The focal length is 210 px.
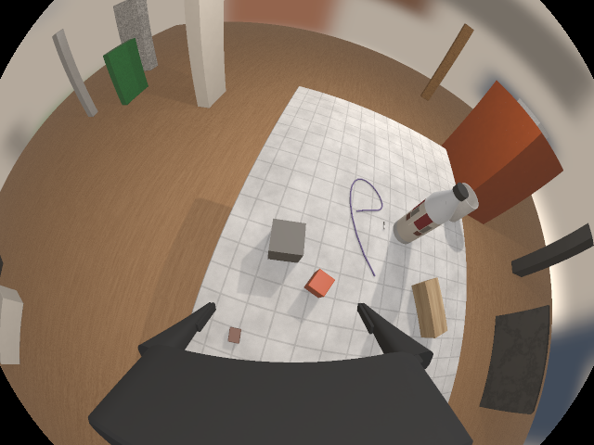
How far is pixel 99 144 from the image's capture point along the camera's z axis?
1098mm

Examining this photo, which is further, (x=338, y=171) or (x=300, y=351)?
(x=338, y=171)

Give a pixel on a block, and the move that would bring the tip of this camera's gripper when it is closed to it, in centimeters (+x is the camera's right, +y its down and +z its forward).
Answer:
[234,335], offset (-9.2, 11.7, 14.3)

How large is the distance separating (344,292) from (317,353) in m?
0.12

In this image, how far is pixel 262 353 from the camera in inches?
11.40

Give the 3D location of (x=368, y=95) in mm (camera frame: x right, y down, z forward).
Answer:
(796, -1412, 1872)

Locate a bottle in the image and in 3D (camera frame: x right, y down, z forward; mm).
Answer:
(429, 213), at (238, -16, 316)

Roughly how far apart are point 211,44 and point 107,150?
1.16 metres

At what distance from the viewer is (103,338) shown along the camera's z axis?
62.9 cm

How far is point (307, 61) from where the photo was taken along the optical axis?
2025 millimetres

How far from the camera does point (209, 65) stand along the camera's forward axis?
3.554 feet

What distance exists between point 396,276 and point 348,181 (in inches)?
9.45

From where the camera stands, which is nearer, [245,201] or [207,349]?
[207,349]

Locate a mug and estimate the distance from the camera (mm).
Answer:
[465, 206], 411 mm

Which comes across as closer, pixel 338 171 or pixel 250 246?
pixel 250 246

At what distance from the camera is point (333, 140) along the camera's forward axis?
1.678ft

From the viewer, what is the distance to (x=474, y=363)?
2.841ft

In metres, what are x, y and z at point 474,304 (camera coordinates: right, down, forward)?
(1.365, 0.631, 1.067)

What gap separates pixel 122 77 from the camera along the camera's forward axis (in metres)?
1.08

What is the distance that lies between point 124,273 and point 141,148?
0.91 metres
